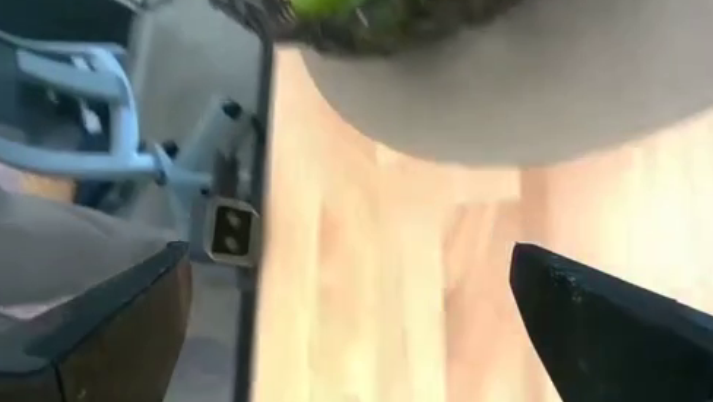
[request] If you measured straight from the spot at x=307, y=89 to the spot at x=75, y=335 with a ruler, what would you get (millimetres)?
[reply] 331
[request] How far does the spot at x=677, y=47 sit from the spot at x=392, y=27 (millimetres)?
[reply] 138
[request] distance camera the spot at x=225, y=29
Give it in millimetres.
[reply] 1831
